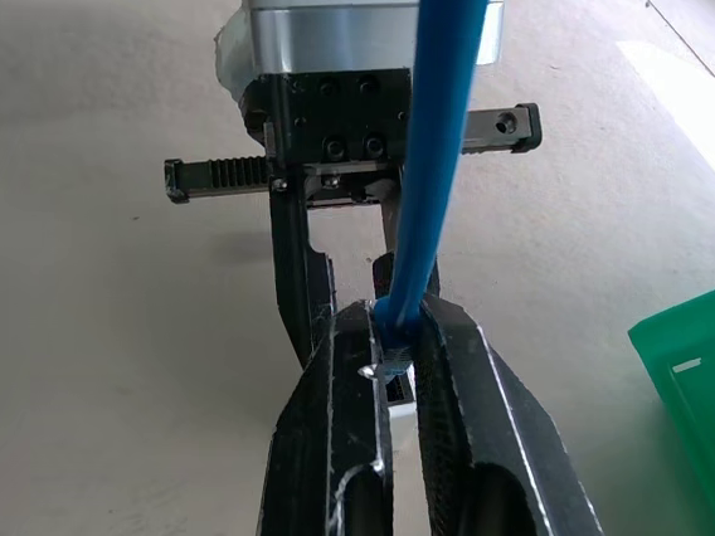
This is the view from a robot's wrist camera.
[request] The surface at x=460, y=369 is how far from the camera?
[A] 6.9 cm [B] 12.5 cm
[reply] [A] 6.9 cm
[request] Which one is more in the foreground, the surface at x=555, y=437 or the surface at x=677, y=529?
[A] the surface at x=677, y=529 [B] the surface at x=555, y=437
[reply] [B] the surface at x=555, y=437
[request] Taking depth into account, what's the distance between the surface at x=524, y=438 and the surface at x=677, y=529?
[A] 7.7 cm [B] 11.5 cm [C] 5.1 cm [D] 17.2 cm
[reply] [B] 11.5 cm
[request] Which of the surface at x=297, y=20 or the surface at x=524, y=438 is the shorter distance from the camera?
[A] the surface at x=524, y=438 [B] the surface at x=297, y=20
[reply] [A] the surface at x=524, y=438
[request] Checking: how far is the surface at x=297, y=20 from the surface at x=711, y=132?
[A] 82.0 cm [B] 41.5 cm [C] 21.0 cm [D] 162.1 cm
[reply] [C] 21.0 cm
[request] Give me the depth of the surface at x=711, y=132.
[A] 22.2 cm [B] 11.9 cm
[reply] [A] 22.2 cm
